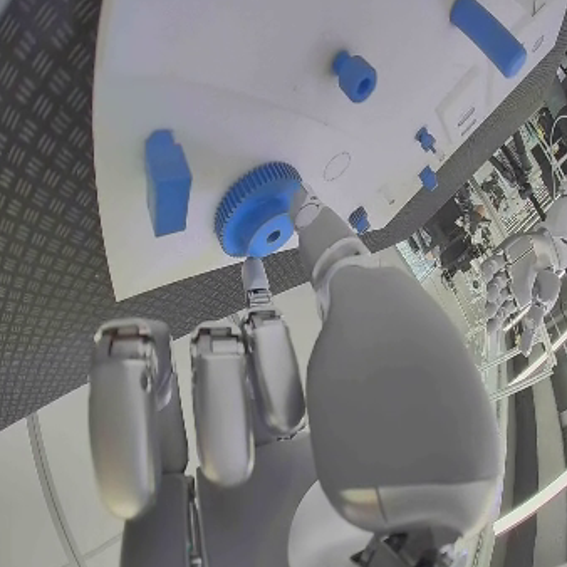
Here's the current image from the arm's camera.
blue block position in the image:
(166,178)
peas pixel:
not in this picture
